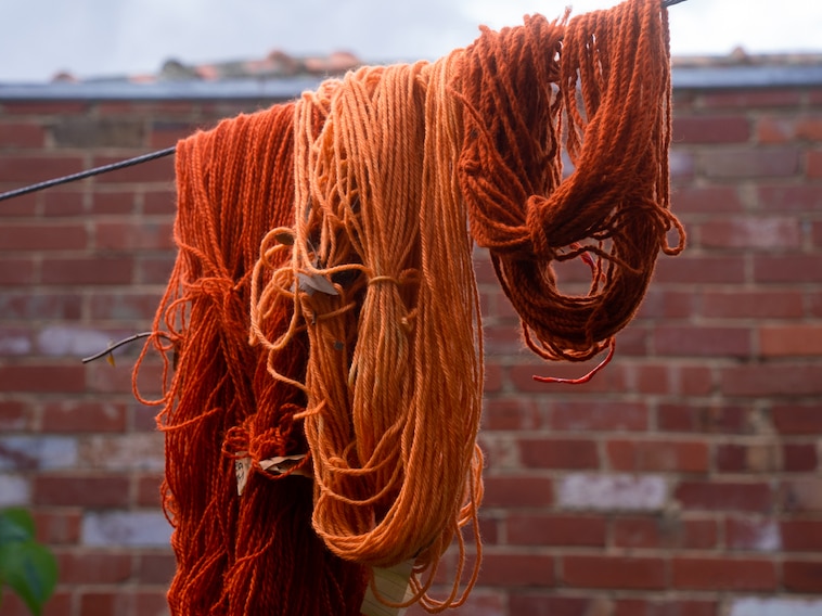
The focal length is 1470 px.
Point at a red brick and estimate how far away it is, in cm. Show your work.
Location: (723, 574)
Edges: (672, 573), (775, 576)
Span in the image = sqrt((775 - 672)^2 + (576 - 573)^2) = 103 px
Actual span: about 22.5 cm
Distance from the camera = focal length * actual span / span in the image = 1470 * 22.5 / 103 = 321.1 cm
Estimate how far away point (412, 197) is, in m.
2.177
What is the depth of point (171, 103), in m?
3.493
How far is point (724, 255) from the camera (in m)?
3.333
